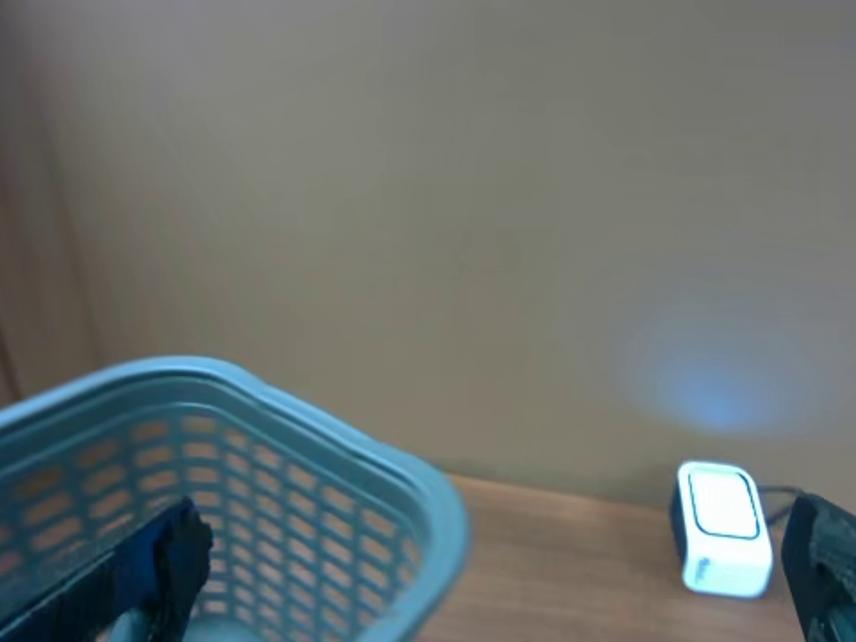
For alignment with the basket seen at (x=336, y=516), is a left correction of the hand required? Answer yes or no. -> Yes.
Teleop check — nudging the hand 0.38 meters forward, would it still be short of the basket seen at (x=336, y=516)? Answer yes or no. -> No.
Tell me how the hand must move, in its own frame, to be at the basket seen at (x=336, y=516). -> Left by 0.108 meters, down by 0.216 meters and forward by 0.220 meters.
